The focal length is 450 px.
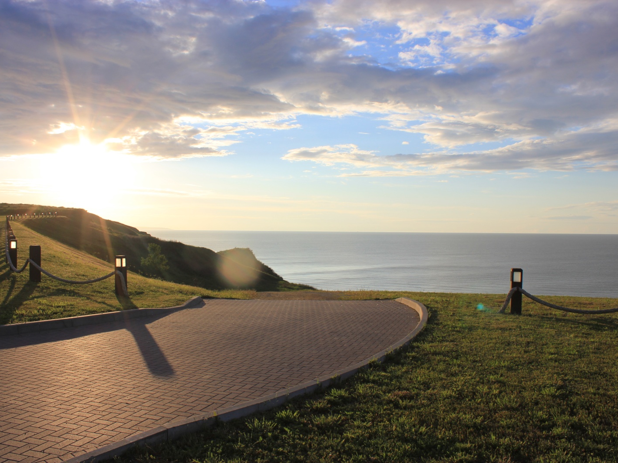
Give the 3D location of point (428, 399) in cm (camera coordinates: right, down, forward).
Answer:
(137, 193, 515)

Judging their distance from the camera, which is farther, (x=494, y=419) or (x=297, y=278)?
(x=297, y=278)

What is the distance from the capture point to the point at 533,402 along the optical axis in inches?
200

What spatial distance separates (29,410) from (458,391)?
190 inches

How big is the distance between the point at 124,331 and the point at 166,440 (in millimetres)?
5086

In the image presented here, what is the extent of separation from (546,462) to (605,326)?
708cm

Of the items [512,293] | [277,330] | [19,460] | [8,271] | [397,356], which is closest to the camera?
[19,460]

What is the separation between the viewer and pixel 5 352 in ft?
22.6

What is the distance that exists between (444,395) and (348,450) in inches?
68.4

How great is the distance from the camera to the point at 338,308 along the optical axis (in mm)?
12299

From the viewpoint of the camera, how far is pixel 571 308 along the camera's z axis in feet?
35.3

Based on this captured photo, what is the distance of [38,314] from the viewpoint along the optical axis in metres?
9.10

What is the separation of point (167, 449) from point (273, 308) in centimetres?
824

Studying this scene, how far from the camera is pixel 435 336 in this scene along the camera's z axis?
8.26 meters

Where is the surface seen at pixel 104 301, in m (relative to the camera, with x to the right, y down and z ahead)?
(-5.19, 1.79, 11.26)

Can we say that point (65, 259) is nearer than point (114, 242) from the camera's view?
Yes

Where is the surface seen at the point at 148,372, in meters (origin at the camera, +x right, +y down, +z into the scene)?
(-2.19, 1.94, 6.05)

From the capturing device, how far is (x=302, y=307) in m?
12.5

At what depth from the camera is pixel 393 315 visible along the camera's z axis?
35.9ft

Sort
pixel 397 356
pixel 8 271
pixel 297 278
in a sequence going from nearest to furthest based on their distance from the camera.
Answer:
pixel 397 356, pixel 8 271, pixel 297 278

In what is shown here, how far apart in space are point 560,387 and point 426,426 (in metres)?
2.21

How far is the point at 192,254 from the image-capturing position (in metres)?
52.3
